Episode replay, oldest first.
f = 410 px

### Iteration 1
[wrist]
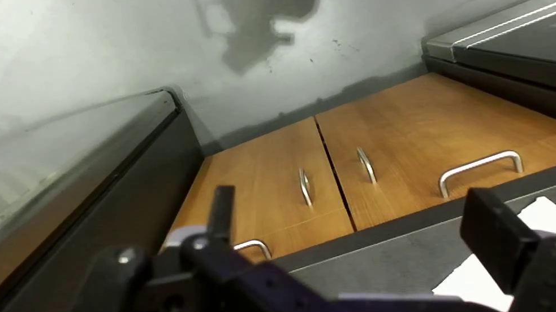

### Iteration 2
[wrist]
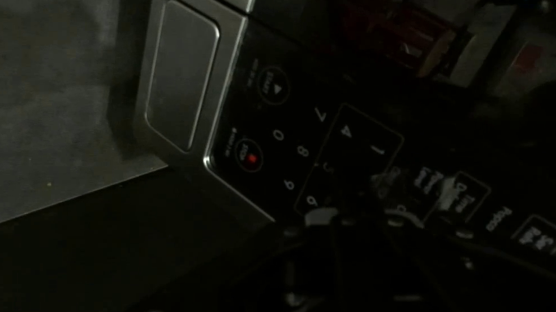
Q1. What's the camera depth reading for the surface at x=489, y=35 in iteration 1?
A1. ~36.6 inches

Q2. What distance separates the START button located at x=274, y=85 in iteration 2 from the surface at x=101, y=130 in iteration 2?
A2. ~5.6 inches

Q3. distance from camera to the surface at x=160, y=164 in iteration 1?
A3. ~38.7 inches

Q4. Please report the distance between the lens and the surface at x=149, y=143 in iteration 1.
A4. ~37.3 inches

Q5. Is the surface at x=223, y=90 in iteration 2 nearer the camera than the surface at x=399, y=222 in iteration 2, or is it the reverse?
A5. the surface at x=399, y=222 in iteration 2

